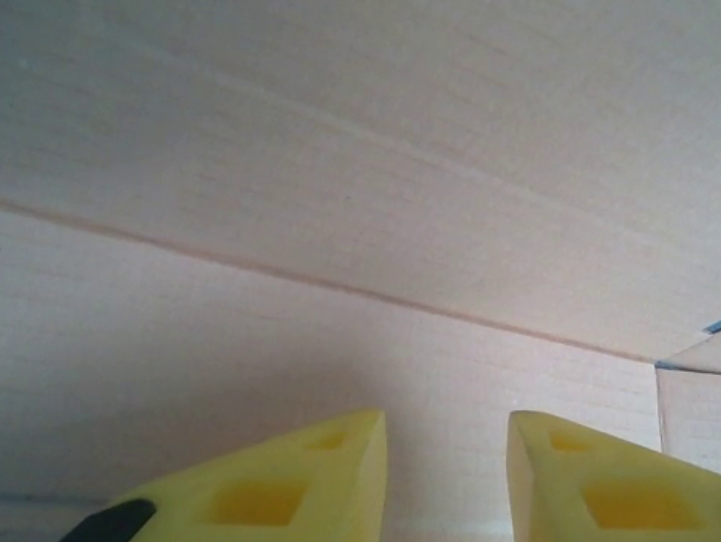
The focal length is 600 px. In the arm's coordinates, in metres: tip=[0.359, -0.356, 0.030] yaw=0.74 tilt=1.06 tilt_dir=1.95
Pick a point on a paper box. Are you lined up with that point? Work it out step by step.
Paper box: at (406, 161)
Spot straight below the gripper: (398, 452)
Gap right in the picture ≈ -0.019 m
Gap up in the picture ≈ 0.032 m
Picture right, in the arm's axes = (cos(yaw), sin(yaw)) = (cos(0.74), sin(0.74)) = (0.738, 0.674)
Picture up, in the arm's axes = (-sin(yaw), cos(yaw)) = (-0.674, 0.738)
Move = gap right × picture right + gap up × picture up = -0.019 × (0.738, 0.674) + 0.032 × (-0.674, 0.738) = (-0.036, 0.011) m
New position = tip + move = (0.359, -0.356) + (-0.036, 0.011) = (0.323, -0.345) m
Distance to move = √((-0.036)² + 0.011²) = 0.038 m
Lined up (within 0.02 m)? 0.038 ≥ 0.02, so no
